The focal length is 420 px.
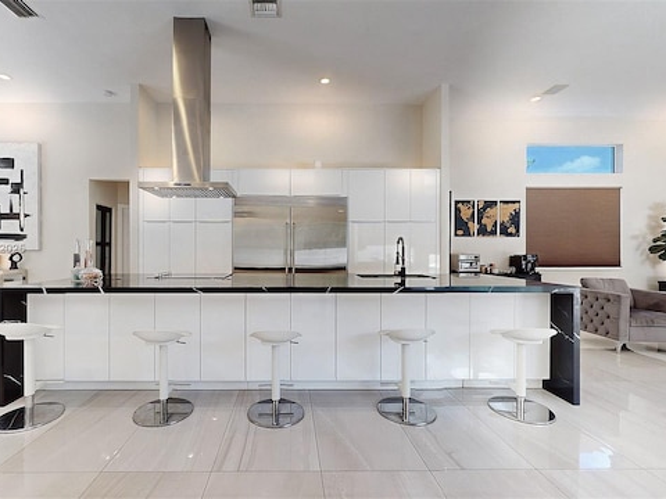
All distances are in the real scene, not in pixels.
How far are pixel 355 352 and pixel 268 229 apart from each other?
2541mm

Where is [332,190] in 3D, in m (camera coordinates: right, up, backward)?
(-0.03, 0.79, -5.64)

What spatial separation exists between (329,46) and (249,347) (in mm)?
3131

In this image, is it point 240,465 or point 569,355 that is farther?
point 569,355

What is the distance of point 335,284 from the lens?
320 centimetres

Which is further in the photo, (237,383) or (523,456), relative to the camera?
(237,383)

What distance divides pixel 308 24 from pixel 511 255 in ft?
15.8

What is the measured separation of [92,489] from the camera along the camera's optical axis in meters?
1.99

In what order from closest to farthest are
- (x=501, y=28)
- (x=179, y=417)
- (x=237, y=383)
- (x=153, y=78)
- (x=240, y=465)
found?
(x=240, y=465) < (x=179, y=417) < (x=237, y=383) < (x=501, y=28) < (x=153, y=78)

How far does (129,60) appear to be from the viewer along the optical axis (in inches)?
177

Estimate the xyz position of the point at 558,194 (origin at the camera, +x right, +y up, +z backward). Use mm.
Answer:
(3554, 874, -7060)

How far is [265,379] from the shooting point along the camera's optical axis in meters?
3.37

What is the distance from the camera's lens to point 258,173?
18.0ft

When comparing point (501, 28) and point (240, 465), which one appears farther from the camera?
point (501, 28)

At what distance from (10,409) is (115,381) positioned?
29.4 inches

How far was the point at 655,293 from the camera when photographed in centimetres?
552

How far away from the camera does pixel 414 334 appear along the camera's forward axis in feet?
10.0

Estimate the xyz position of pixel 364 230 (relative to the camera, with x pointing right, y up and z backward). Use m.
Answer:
(0.40, 0.25, -5.71)

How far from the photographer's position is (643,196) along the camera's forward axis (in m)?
7.23

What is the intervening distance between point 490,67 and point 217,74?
10.6ft

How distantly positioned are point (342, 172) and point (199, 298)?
3029mm

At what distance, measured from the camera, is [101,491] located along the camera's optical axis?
1.99m

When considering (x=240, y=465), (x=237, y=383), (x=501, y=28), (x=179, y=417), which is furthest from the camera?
(x=501, y=28)
